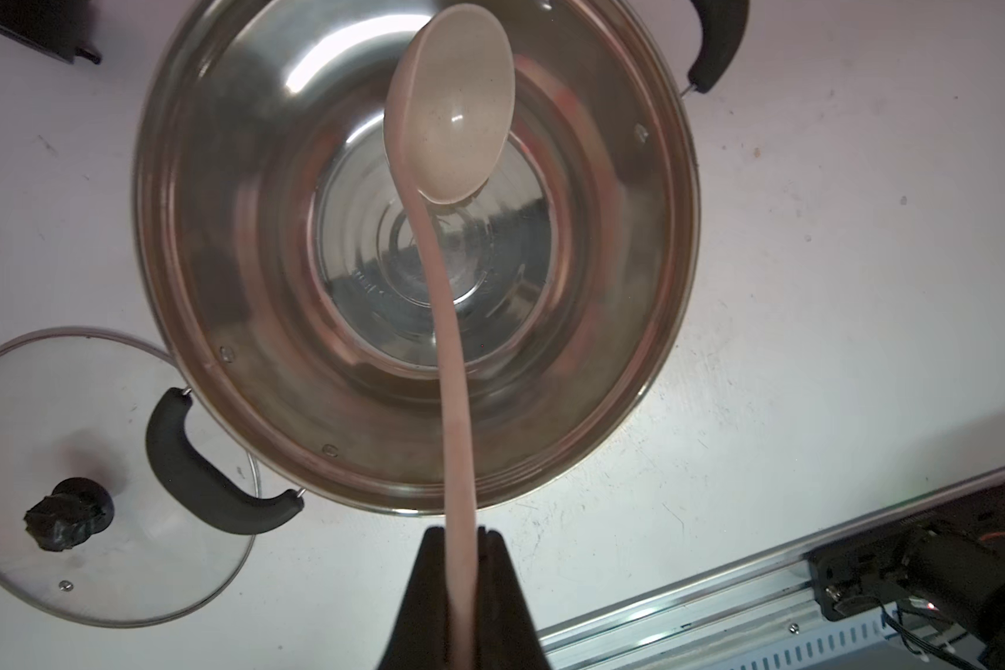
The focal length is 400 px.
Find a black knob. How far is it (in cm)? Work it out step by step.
Pixel: (74, 510)
Edges: (51, 493), (88, 537)
Span in the image = √((88 − 51)² + (537 − 493)²) = 57 px
Actual span ≈ 3.9 cm
Distance = focal length × actual span ÷ span in the image = 400 × 3.9 ÷ 57 = 27.4 cm
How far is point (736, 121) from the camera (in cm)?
29.8
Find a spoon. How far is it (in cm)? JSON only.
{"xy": [450, 99], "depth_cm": 21.9}
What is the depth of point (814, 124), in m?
0.301
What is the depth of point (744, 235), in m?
0.315
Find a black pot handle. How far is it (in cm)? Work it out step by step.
Pixel: (196, 484)
Edges: (151, 416), (275, 527)
Span in the image = √((275 − 151)² + (527 − 416)²) = 166 px
Actual span ≈ 7.9 cm
Distance = focal length × actual span ÷ span in the image = 400 × 7.9 ÷ 166 = 19.0 cm
